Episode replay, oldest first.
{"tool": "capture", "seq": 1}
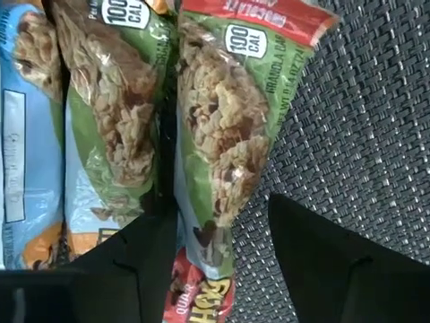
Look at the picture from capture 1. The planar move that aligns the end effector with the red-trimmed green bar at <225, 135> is 0.004m left and 0.036m up.
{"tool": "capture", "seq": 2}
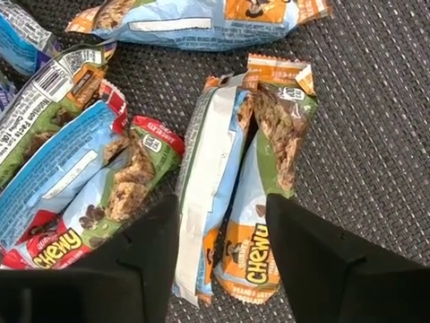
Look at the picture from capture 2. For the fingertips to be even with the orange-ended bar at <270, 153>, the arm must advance 0.045m.
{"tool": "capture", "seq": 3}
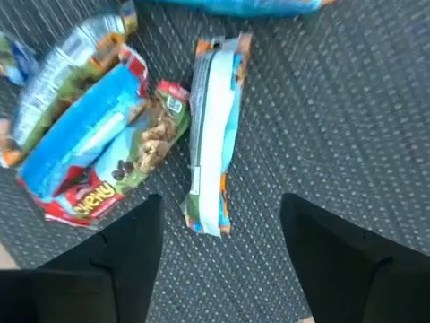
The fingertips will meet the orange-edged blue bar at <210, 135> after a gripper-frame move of 0.005m left, 0.007m up and 0.076m forward.
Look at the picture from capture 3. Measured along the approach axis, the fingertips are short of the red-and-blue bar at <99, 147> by 0.089m.
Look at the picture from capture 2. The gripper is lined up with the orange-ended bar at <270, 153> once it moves 0.025m right and 0.007m up.
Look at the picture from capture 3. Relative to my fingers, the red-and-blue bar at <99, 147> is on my left.
